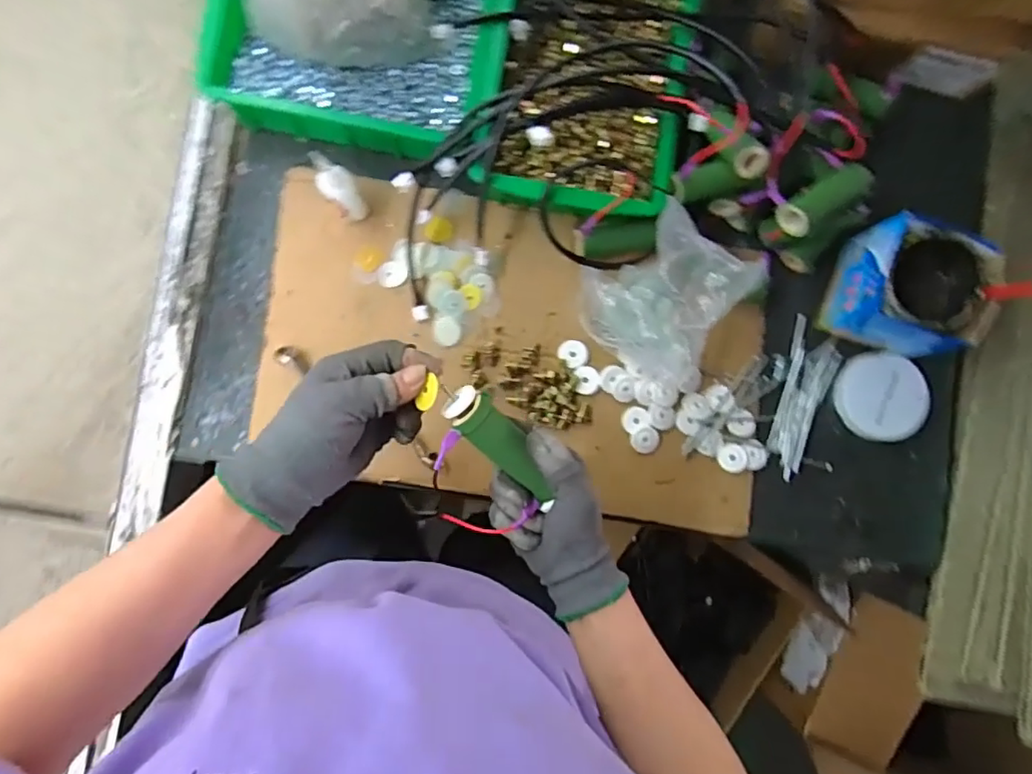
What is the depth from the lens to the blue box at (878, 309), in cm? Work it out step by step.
Opposite edges: (838, 257), (998, 313)
Real size across the line of sight ≈ 16.1 cm
Size in the image = √((998 − 838)² + (313 − 257)²) = 170 px
Focal length ≈ 590 px
Depth = focal length × real size ÷ size in the image = 590 × 16.1 ÷ 170 = 55.9 cm
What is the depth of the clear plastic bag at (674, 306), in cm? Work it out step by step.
Opposite edges: (685, 209), (596, 342)
Real size across the line of sight ≈ 14.9 cm
Size in the image = √((685 − 596)² + (342 − 209)²) = 160 px
Depth = focal length × real size ÷ size in the image = 590 × 14.9 ÷ 160 = 54.9 cm
